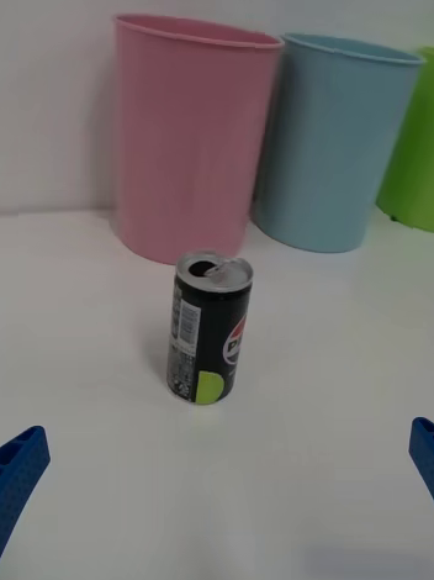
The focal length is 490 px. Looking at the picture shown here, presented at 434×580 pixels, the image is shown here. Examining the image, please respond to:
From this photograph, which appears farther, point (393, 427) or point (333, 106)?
point (333, 106)

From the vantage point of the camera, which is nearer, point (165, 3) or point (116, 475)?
point (116, 475)

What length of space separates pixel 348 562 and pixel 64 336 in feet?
0.890

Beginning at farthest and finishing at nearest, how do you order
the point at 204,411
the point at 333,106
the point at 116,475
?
the point at 333,106 → the point at 204,411 → the point at 116,475

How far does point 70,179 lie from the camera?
1.930 ft

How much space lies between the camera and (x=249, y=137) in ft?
1.573

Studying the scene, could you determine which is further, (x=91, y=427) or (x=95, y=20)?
(x=95, y=20)

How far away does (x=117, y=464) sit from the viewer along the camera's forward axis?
0.307 meters

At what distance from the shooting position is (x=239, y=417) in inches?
13.80

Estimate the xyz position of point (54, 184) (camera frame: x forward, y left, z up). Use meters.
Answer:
(0.585, 0.193, 0.125)

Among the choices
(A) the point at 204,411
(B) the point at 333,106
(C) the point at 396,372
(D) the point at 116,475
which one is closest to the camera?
(D) the point at 116,475

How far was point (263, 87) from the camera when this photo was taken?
0.457 metres

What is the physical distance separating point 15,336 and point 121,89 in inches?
9.66

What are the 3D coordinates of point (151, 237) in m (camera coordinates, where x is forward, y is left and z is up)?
(0.515, 0.069, 0.055)

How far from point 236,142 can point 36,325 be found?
24.9 cm

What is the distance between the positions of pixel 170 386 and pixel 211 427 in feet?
0.153

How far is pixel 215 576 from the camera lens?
0.837 feet

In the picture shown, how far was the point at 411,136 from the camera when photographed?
0.662m

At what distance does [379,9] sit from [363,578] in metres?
0.651

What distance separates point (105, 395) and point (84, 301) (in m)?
0.124

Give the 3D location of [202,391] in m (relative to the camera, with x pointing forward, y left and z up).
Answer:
(0.352, 0.010, -0.074)

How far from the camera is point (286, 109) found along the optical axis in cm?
53.5

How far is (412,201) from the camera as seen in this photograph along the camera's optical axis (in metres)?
0.686
